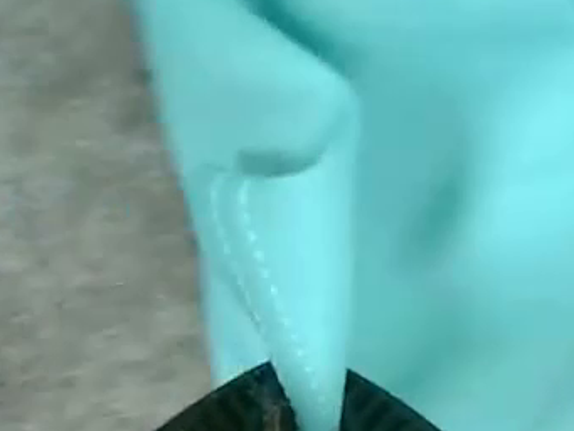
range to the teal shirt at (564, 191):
13.5 centimeters.
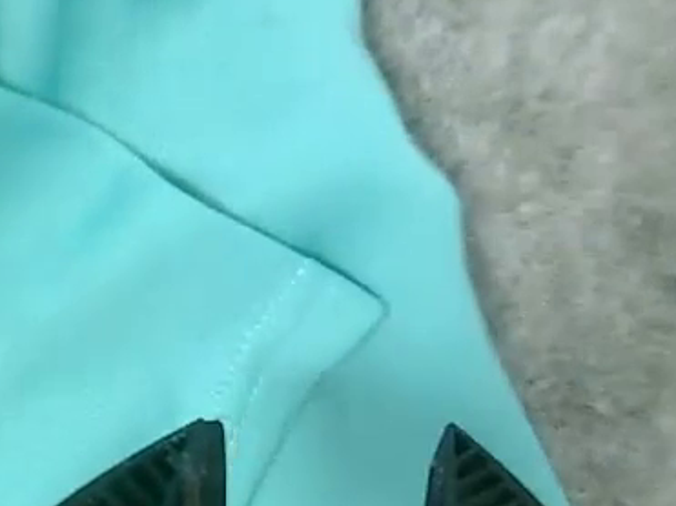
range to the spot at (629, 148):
17.1 centimeters.
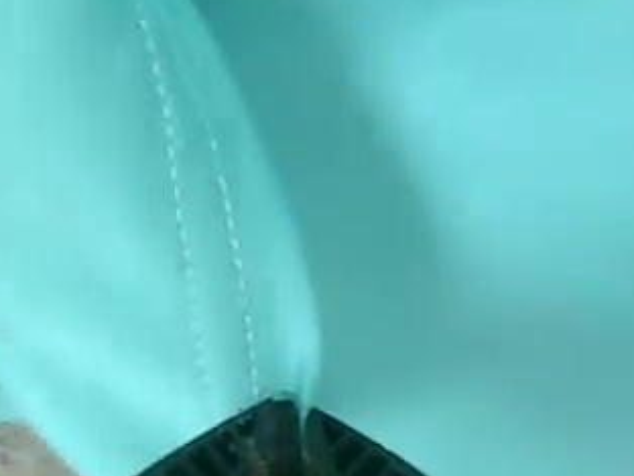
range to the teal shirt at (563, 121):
14.4 centimeters.
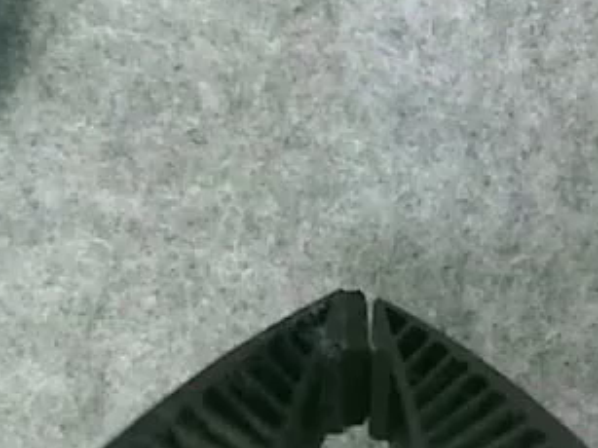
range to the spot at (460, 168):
13.8 centimeters.
